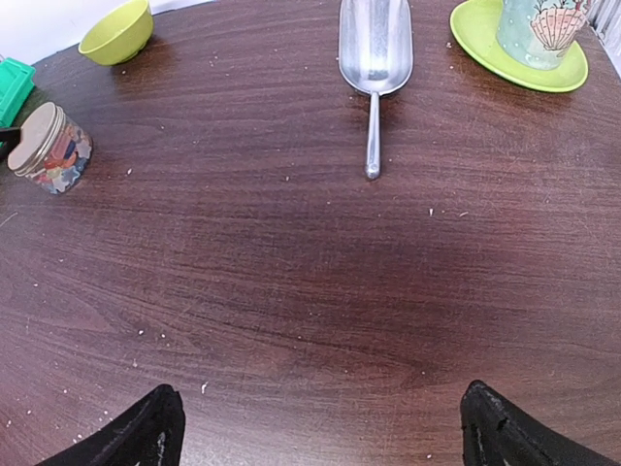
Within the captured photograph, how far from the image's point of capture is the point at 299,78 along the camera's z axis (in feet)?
0.923

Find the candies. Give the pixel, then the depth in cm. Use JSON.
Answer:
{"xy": [68, 160], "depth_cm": 26.6}

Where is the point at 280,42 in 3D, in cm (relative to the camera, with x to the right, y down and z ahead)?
(-3.6, -19.8, 30.6)

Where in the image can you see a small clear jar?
[50,149]

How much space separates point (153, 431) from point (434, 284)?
17.7 centimetres

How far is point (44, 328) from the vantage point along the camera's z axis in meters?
0.232

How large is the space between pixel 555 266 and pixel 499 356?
3.02 inches

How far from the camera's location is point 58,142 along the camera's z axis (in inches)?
9.75

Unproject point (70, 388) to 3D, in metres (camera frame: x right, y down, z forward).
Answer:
(-0.213, 0.137, 0.207)

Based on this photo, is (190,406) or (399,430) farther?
(190,406)

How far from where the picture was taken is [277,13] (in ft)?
1.085

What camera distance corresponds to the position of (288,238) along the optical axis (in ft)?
0.743

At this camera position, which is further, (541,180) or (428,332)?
(541,180)

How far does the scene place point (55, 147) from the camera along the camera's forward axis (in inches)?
9.66

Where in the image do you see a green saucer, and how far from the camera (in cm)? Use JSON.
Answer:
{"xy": [485, 44], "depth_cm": 26.3}

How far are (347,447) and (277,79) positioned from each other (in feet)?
0.990

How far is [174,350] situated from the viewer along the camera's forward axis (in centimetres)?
20.9

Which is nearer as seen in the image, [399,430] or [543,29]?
[399,430]

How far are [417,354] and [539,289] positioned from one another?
3.80 inches

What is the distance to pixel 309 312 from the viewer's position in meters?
0.206
